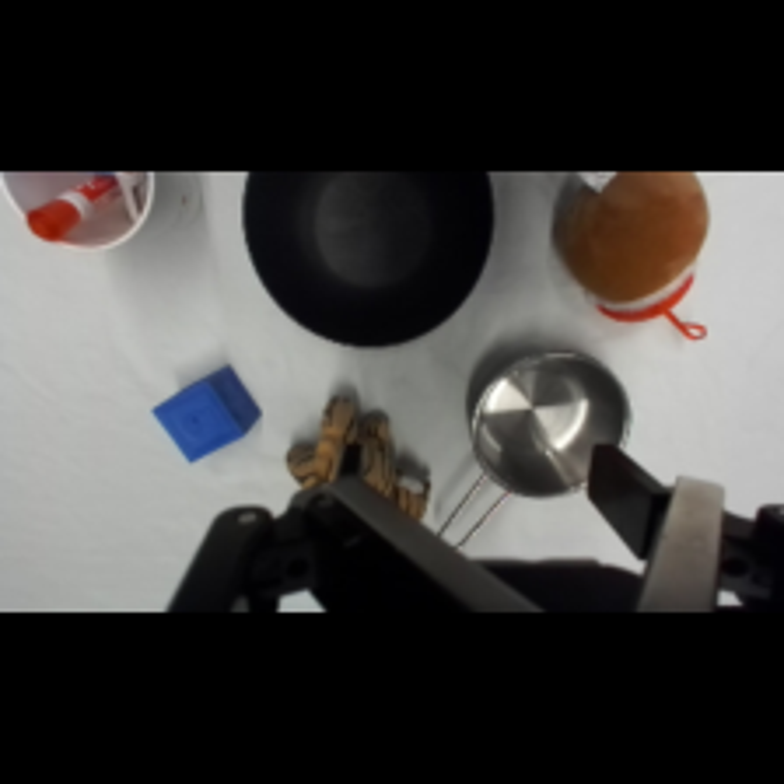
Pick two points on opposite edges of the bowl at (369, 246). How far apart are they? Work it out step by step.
Physical size ≈ 17.1 cm
Opposite edges: (253, 259), (484, 259)
Size in the image = 484 - 253 = 231 px
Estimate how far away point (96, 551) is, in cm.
44.6
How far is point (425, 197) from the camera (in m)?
0.35
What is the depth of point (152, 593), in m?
0.46
